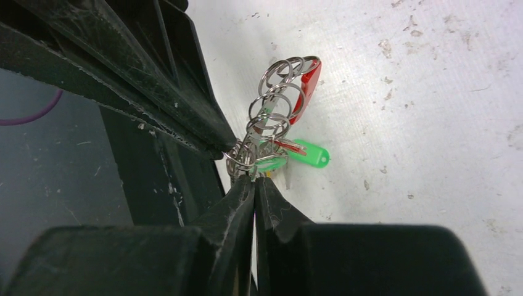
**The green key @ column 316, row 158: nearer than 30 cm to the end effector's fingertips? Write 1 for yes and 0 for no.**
1

